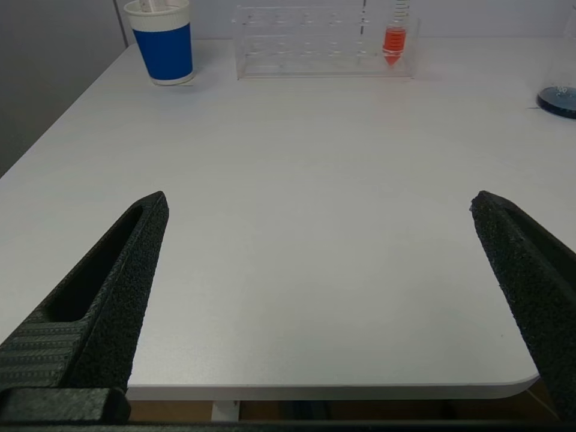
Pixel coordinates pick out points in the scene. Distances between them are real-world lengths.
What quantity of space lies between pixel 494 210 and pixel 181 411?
19.9 centimetres

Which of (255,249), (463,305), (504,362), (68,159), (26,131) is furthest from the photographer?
(26,131)

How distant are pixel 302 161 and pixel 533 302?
29.9 cm

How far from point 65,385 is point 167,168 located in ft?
1.067

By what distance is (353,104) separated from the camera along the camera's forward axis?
1.534ft

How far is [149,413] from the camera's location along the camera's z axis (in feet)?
0.741

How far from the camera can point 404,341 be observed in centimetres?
22.9

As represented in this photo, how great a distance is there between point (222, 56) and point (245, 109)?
192 millimetres

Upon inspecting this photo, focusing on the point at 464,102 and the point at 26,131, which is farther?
the point at 26,131

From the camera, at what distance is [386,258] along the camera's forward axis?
27.9 cm

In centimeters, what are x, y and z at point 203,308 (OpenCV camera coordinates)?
(-5.5, 6.0, 25.0)

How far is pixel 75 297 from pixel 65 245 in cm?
24.7

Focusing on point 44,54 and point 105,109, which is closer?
point 105,109

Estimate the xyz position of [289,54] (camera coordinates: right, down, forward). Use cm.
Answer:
(0.2, -22.2, 53.1)

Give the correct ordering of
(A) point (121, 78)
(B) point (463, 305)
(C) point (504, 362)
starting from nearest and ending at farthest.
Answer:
(C) point (504, 362) < (B) point (463, 305) < (A) point (121, 78)

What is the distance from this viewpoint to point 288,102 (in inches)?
18.63

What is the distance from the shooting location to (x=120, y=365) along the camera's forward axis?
86 mm

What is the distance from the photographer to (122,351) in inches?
3.41

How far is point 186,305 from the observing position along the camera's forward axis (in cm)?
25.2

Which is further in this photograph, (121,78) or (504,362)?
(121,78)

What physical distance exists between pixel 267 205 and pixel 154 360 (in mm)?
151

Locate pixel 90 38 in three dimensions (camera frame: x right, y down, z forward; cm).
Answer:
(-35.8, -32.2, 69.5)

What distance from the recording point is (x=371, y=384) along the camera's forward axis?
0.688 feet
